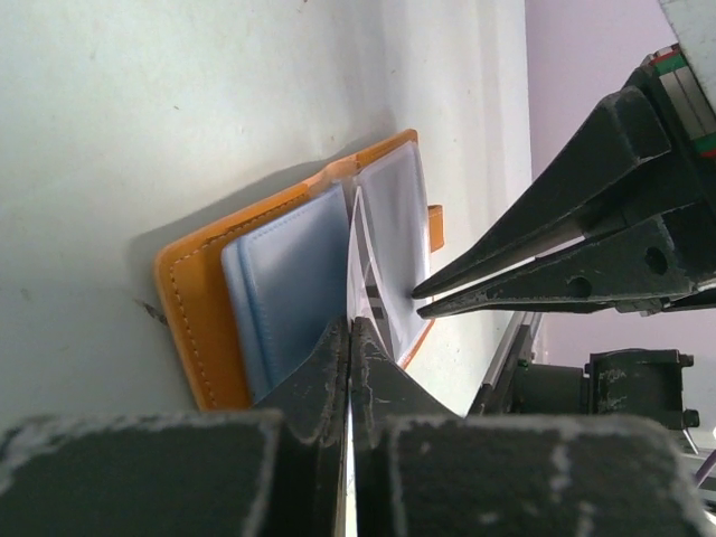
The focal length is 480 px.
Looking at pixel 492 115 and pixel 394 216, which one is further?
pixel 492 115

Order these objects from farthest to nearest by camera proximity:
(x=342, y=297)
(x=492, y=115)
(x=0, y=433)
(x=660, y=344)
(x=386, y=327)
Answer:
(x=660, y=344) > (x=492, y=115) > (x=386, y=327) > (x=342, y=297) > (x=0, y=433)

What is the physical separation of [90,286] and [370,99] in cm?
14.6

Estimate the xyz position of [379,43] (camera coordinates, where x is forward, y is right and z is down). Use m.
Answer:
(0.213, 0.010, -0.100)

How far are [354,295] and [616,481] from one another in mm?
133

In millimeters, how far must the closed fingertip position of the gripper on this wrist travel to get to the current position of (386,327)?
42

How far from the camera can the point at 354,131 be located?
0.623ft

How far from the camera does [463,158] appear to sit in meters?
0.334

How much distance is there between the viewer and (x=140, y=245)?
10.3 cm

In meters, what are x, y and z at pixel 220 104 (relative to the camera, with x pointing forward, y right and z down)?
(0.125, -0.036, -0.043)

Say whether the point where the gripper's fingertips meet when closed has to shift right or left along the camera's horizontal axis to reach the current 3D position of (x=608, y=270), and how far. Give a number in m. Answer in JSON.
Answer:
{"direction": "right", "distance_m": 0.078}

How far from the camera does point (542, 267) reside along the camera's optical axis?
16.6 centimetres

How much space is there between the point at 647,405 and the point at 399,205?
0.316 metres

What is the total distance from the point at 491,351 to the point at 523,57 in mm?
372

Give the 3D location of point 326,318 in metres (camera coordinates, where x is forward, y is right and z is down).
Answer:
(0.147, -0.010, 0.015)

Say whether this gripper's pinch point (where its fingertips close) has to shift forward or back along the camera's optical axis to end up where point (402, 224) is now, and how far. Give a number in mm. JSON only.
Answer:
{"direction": "forward", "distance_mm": 52}

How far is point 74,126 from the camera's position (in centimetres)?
9.0

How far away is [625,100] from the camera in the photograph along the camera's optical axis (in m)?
0.128

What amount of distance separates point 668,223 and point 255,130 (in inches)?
4.44

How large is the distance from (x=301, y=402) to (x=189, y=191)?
2.41 inches

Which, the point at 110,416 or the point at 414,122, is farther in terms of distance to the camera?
the point at 414,122

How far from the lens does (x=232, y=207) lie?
0.422 ft

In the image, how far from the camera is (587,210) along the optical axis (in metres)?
0.154

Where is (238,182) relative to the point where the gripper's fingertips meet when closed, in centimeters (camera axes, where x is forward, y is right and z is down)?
(-1.8, -3.0, -4.2)

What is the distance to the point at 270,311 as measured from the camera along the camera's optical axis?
0.124 meters

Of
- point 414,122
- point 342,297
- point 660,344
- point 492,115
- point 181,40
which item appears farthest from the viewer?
point 660,344

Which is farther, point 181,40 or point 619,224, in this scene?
point 619,224
